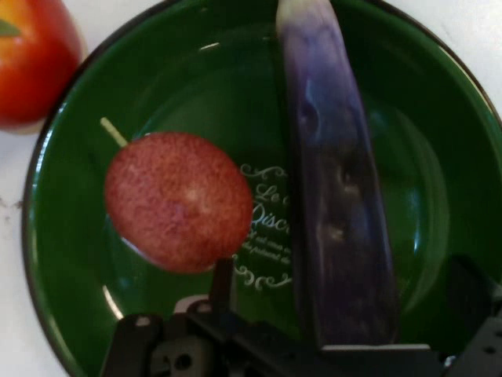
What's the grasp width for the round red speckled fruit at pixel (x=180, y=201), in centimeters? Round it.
About 7 centimeters.
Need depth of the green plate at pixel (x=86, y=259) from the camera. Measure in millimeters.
240 millimeters.
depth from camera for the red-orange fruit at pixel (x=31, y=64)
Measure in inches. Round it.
I'd say 8 inches.
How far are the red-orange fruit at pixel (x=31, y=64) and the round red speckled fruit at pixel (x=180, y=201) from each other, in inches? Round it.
Approximately 3 inches.
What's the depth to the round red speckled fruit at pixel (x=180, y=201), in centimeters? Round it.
19 centimeters, roughly.
